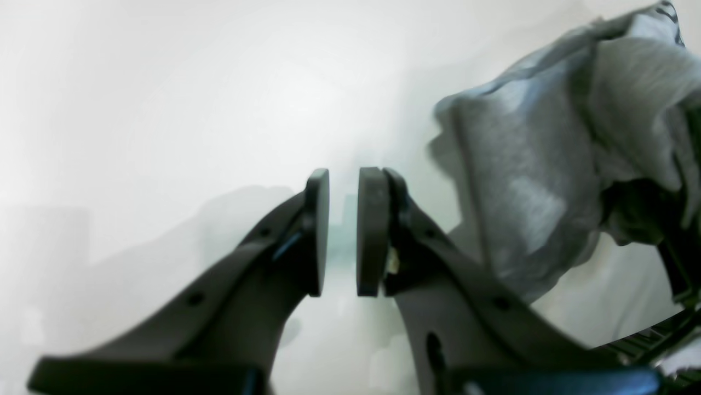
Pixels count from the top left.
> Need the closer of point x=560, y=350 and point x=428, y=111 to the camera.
point x=560, y=350
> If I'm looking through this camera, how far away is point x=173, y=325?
5.4 centimetres
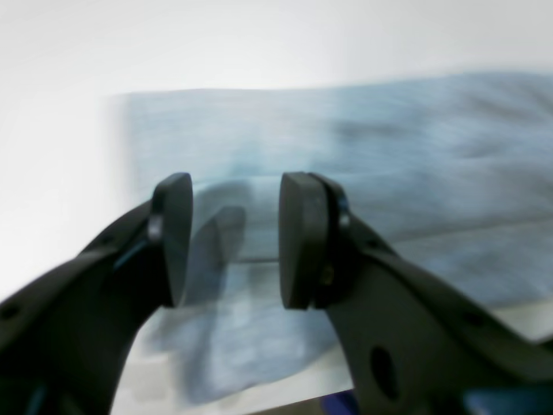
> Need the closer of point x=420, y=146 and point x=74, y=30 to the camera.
point x=74, y=30
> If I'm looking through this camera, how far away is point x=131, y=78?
16.6 centimetres
